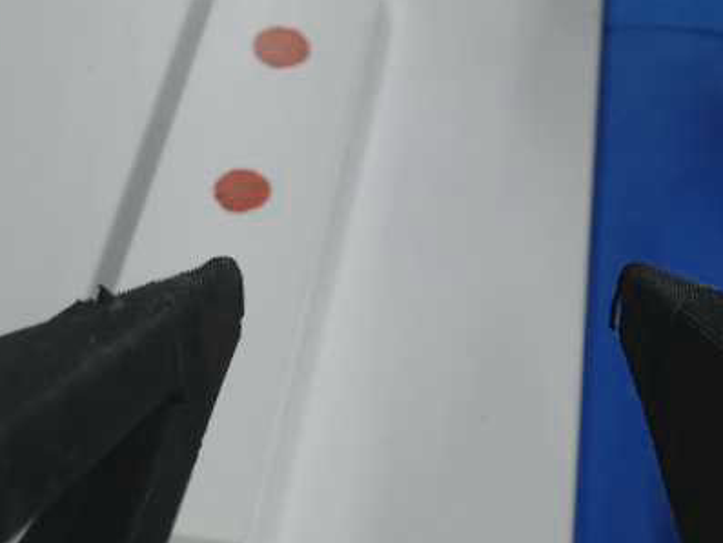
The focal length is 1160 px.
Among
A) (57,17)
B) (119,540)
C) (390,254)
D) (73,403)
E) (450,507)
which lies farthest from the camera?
(57,17)

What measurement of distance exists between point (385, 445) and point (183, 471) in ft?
0.634

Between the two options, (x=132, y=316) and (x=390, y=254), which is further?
(x=390, y=254)

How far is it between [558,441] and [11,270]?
6.94 inches

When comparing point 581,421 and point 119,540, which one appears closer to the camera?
point 119,540

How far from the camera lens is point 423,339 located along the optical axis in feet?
1.162

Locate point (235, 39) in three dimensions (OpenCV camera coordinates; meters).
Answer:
(-0.043, -0.079, 0.395)

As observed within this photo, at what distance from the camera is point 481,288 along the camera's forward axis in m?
0.364

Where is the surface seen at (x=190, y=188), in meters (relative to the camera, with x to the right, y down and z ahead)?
(-0.053, -0.026, 0.361)

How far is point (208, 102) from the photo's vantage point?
0.380 m

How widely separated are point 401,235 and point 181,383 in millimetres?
235

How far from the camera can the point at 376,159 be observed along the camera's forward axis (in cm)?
39.1

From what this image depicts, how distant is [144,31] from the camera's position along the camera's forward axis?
0.422 m

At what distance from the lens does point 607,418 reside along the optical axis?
0.342 m

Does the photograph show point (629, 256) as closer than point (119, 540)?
No

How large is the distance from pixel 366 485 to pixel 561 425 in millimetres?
60

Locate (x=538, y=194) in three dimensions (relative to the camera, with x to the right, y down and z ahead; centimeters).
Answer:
(5.9, -2.6, 38.4)

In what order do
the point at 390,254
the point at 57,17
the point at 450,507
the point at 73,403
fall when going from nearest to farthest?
the point at 73,403, the point at 450,507, the point at 390,254, the point at 57,17

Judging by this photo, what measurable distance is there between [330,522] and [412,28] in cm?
19.0

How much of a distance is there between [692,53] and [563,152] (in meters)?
0.073

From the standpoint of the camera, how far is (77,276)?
36.6 centimetres

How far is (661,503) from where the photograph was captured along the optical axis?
32.8 cm

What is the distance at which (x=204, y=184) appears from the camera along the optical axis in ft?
1.188
